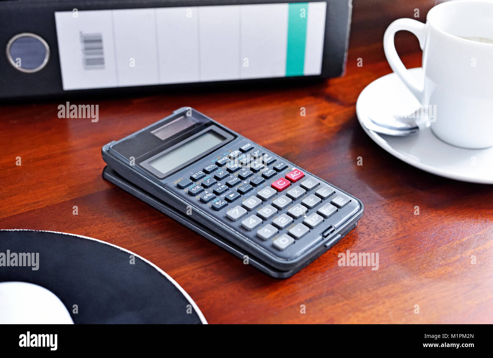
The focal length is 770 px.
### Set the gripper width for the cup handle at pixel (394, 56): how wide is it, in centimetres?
2.1 centimeters

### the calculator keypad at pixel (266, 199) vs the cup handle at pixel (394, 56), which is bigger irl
the calculator keypad

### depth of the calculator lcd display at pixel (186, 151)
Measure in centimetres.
40.8 centimeters

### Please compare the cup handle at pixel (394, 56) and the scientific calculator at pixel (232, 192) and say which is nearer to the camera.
the scientific calculator

